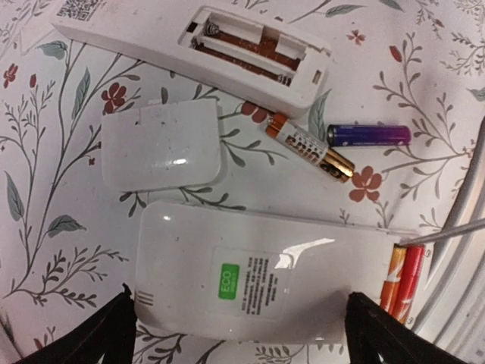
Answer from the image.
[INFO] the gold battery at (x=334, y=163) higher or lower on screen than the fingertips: higher
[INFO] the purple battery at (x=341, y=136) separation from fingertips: 8.3 centimetres
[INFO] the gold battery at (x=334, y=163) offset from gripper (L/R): right by 4.0 centimetres
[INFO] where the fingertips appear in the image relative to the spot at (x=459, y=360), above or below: above
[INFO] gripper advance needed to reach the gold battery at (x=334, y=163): 3.6 centimetres
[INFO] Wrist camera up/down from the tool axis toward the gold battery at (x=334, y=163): up
